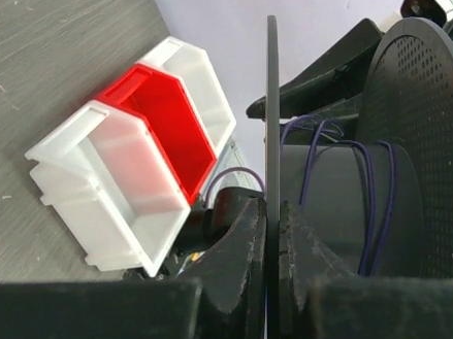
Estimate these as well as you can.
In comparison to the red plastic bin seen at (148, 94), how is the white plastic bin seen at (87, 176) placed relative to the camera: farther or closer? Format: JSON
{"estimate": "closer"}
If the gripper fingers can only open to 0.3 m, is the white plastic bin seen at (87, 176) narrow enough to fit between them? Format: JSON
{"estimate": true}
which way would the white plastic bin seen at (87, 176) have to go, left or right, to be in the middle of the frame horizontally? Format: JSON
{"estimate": "right"}
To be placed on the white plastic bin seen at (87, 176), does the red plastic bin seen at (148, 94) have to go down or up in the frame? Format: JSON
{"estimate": "down"}
